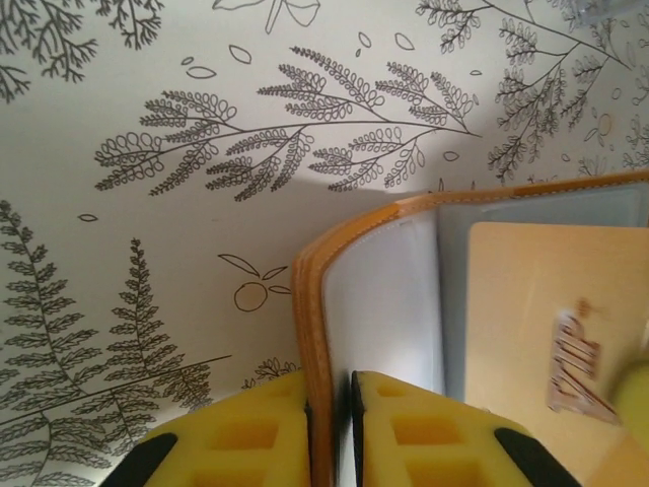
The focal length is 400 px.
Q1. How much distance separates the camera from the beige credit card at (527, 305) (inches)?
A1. 4.0 inches

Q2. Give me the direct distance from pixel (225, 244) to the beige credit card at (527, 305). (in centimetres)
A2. 7.8 centimetres

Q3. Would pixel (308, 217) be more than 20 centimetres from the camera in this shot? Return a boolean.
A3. false

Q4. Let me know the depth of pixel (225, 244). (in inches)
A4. 3.8 inches

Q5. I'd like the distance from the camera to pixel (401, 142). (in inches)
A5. 4.5 inches

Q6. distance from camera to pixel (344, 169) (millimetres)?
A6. 108 millimetres

